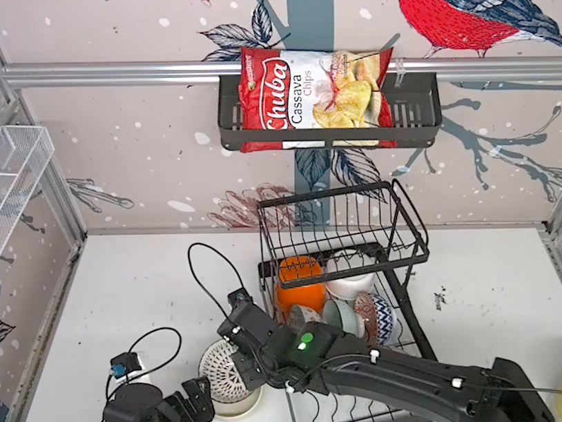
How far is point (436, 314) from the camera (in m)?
1.091
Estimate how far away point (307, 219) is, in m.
1.259
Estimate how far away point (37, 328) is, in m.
1.118
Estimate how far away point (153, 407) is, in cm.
60.0
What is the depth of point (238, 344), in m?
0.664
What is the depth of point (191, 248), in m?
0.653
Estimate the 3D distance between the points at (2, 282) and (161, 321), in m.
0.312
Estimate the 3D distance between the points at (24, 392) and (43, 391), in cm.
8.3
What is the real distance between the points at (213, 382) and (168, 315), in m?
0.254
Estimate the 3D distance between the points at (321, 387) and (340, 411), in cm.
33.3
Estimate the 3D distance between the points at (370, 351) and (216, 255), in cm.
25.7
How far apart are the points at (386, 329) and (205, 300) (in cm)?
43.1
